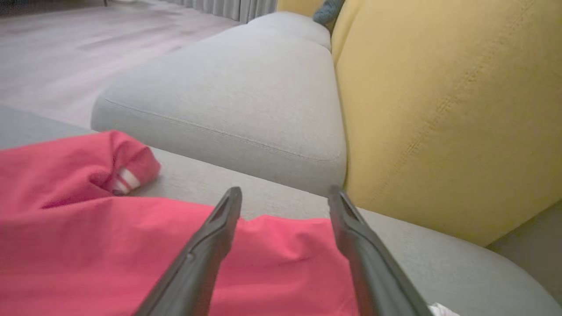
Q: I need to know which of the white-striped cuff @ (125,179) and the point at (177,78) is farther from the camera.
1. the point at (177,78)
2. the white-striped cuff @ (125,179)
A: 1.
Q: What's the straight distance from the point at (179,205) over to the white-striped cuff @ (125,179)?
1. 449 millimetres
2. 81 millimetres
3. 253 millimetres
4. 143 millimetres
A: 2.
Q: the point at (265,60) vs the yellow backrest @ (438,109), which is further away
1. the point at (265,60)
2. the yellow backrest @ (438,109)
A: 1.
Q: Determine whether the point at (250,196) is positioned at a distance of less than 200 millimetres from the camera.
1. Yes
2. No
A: 2.
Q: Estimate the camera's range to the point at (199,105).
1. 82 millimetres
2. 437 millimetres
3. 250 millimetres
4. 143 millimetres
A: 2.
